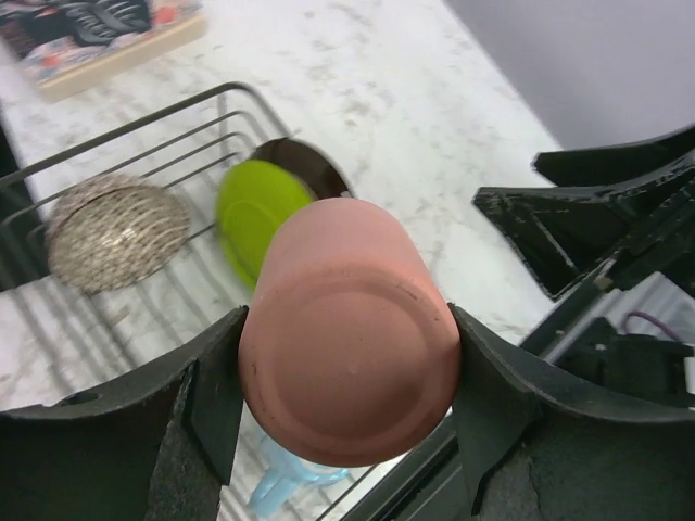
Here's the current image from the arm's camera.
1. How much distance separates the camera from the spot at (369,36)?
About 60.6 cm from the camera.
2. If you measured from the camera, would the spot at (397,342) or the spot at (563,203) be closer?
Closer: the spot at (397,342)
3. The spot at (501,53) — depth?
It's 70.0 cm away.
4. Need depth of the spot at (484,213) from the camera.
Maybe 26.7 cm.
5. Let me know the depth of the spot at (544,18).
Around 62.3 cm.
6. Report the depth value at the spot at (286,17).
It's 57.4 cm away.
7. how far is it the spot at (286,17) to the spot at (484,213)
Straight line: 46.4 cm.
